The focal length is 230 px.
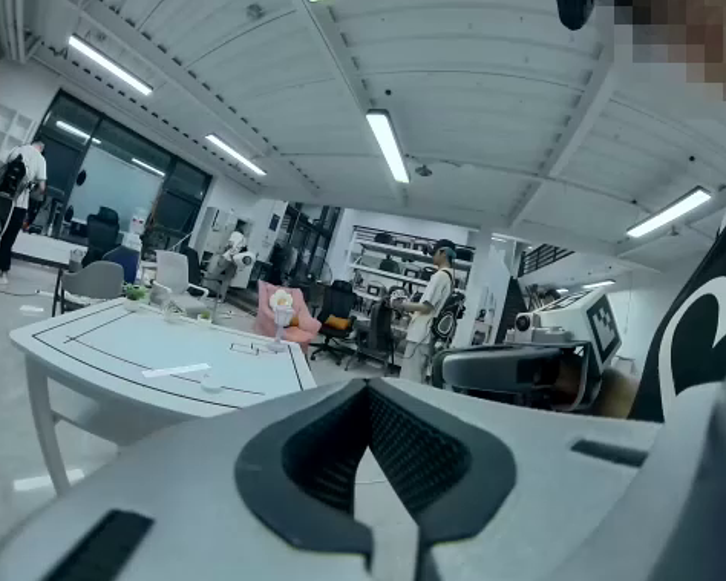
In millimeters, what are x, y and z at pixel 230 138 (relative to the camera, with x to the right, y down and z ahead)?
(-2293, -2554, 3145)

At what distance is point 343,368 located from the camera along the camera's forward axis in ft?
10.338

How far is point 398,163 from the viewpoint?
2.327 m

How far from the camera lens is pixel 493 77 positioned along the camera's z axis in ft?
3.985

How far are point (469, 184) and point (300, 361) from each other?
10.613ft

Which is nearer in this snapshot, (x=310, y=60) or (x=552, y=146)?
(x=310, y=60)

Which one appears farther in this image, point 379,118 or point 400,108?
point 400,108

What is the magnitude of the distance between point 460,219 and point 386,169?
1.674m

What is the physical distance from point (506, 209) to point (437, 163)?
154.7 cm

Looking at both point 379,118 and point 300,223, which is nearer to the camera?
point 379,118

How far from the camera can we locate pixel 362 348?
3486 mm

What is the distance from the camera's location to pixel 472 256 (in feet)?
11.761

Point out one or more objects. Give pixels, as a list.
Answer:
- white worktop (129, 334)

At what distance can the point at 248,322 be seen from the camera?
12.257 feet

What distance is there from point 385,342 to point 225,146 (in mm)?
3767

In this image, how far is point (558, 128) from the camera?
1.408 m

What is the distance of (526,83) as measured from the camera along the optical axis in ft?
3.755

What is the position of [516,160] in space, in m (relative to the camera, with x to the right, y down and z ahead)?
(1.743, -1.427, 2.071)
